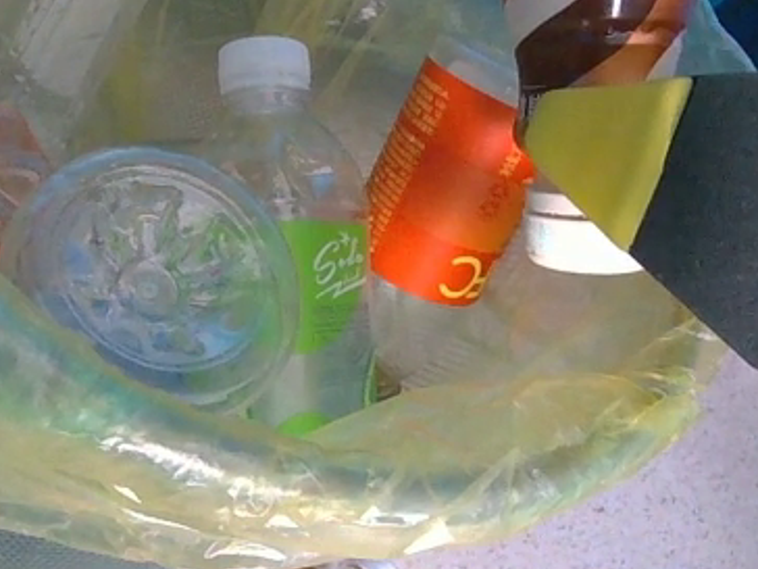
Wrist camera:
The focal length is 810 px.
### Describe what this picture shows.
Several plastic bottles, some with green or orange labels, lie in a translucent yellow plastic bag, with a dark and yellow-green gripper part reaching in from the right.

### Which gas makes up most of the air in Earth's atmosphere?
Nitrogen

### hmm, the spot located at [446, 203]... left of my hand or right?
right

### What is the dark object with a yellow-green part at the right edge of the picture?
Part of a gripper

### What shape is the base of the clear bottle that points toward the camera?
Round

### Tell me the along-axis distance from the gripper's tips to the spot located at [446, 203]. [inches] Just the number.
7.0

